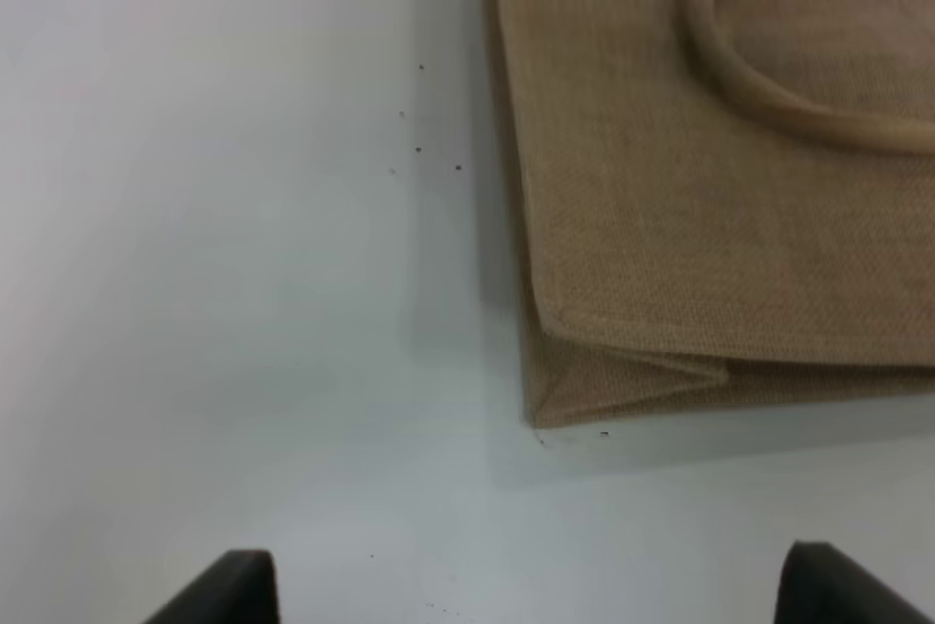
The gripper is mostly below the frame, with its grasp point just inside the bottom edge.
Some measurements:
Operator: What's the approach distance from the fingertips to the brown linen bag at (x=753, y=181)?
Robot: Estimated 28.7 cm.
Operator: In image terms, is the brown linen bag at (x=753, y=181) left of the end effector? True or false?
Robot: False.
